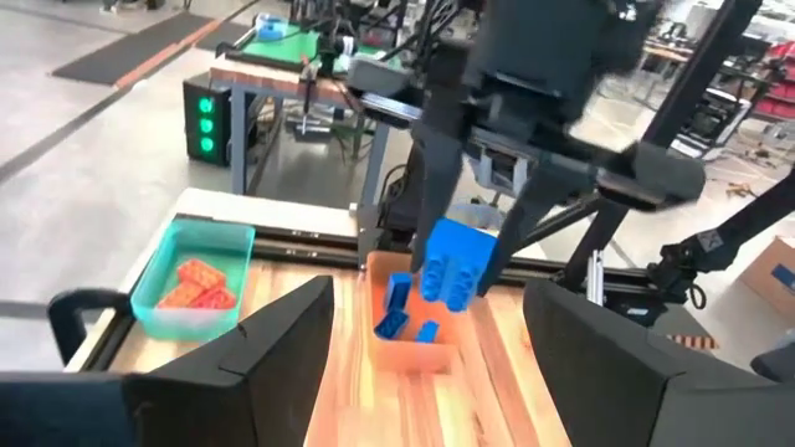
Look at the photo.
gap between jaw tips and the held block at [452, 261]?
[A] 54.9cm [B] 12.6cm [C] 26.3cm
B
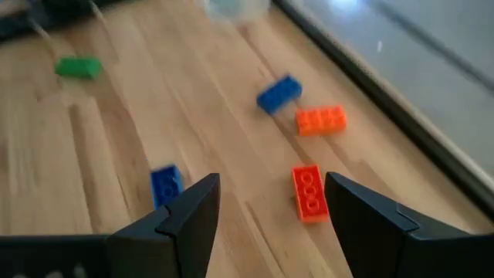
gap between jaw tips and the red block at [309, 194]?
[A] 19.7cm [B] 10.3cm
A
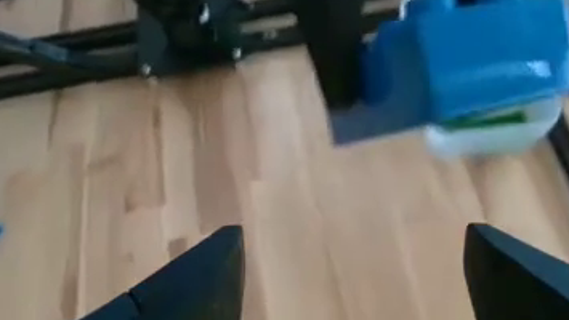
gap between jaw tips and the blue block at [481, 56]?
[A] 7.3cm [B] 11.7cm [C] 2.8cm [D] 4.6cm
D
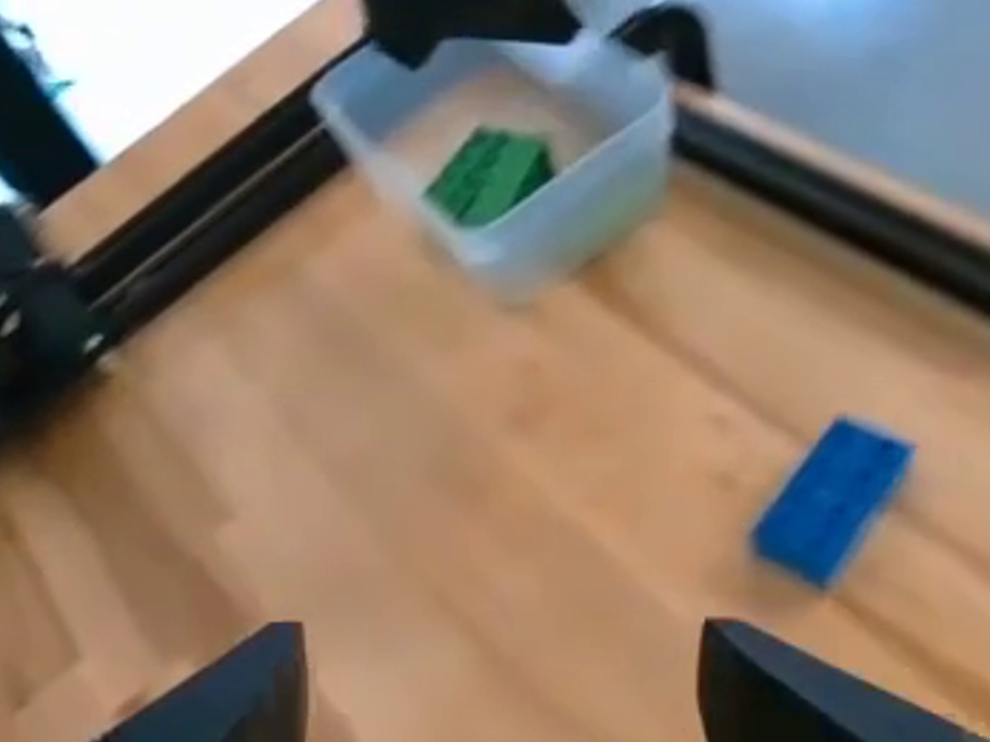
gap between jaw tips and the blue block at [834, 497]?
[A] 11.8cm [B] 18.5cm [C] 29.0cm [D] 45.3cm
C
